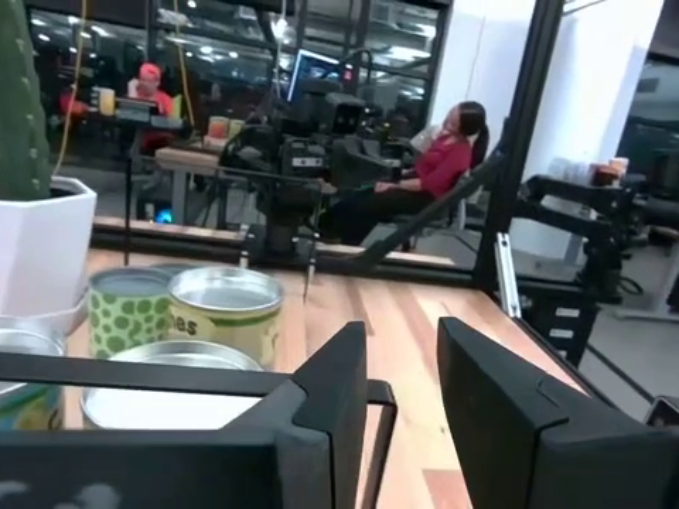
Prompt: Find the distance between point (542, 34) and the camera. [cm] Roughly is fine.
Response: 73 cm

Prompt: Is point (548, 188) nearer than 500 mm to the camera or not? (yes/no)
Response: no

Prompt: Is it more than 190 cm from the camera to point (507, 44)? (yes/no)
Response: yes

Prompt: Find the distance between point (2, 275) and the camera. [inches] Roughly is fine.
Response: 17 in

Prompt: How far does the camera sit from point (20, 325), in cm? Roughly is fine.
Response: 21 cm

